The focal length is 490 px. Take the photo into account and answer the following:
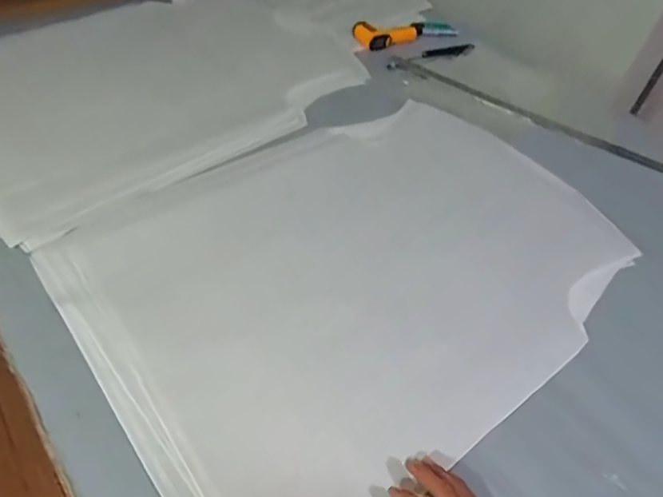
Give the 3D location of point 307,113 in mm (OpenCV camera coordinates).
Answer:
(-49, -279, 1014)

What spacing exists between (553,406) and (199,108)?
32.87 inches

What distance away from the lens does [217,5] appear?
1125 mm

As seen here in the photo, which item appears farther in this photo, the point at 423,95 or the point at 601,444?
the point at 423,95

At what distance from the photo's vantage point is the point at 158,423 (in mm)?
573

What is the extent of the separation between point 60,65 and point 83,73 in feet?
0.193

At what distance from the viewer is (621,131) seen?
105.1 cm

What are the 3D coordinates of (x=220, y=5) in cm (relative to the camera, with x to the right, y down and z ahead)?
(-25.6, -55.7, 112.6)

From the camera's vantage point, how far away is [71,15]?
1207 mm

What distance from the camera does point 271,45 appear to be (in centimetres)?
110.5

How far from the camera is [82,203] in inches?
31.15

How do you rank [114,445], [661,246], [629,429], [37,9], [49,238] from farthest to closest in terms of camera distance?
[37,9] → [661,246] → [49,238] → [629,429] → [114,445]

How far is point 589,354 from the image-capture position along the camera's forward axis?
67.6 cm

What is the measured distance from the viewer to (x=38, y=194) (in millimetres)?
802

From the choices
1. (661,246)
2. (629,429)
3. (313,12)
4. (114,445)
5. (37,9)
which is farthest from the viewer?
(313,12)

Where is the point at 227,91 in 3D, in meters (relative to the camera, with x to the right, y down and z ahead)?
(-0.220, -0.332, 1.035)

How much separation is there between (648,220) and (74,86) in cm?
120.8

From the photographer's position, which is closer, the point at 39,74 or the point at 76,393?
the point at 76,393

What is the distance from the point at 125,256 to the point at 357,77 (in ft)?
2.216

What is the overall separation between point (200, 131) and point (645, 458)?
0.886m

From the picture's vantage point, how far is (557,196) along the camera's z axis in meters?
0.862

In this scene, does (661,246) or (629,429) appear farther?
(661,246)

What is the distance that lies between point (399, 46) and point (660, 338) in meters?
0.836
